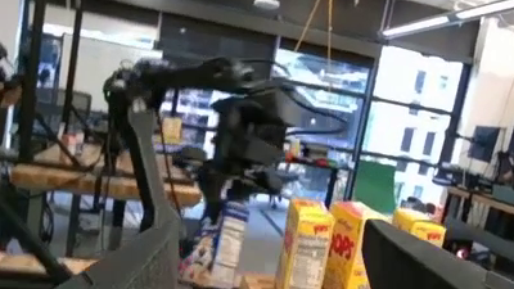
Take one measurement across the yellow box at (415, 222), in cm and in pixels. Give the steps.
Actual size ≈ 6.9 cm
Opposite edges: (393, 213), (444, 235)
Size in the image = √((444 − 393)² + (235 − 213)²) = 56 px
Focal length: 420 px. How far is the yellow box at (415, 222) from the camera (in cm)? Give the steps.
Depth = focal length × actual size ÷ size in the image = 420 × 6.9 ÷ 56 = 51.8 cm
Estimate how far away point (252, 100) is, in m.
0.639
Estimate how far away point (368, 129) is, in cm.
479.3
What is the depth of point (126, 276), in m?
0.074
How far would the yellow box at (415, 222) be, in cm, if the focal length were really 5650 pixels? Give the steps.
Depth = focal length × actual size ÷ size in the image = 5650 × 6.9 ÷ 56 = 696.2 cm
